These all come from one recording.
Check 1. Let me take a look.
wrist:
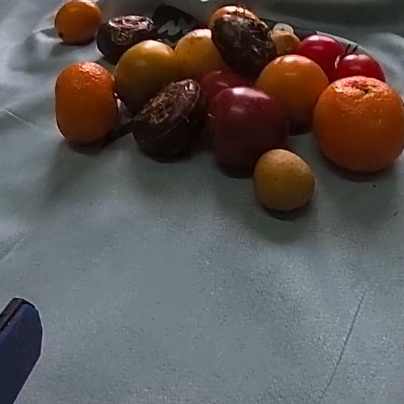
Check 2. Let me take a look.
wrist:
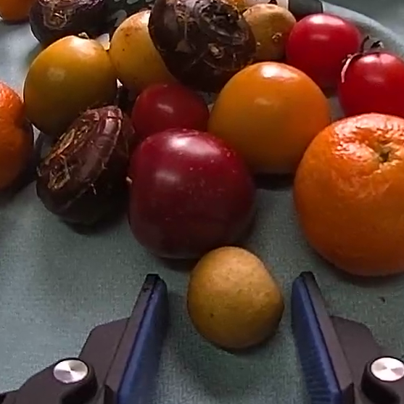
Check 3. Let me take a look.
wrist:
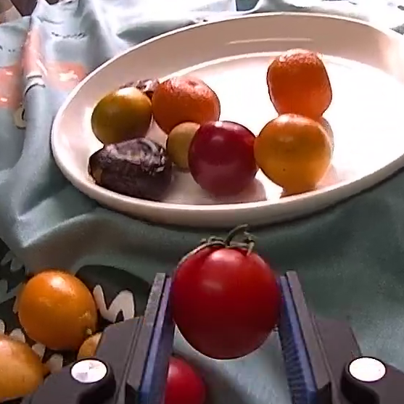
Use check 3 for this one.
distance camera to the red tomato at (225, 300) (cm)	10
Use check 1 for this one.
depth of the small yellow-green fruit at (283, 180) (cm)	18
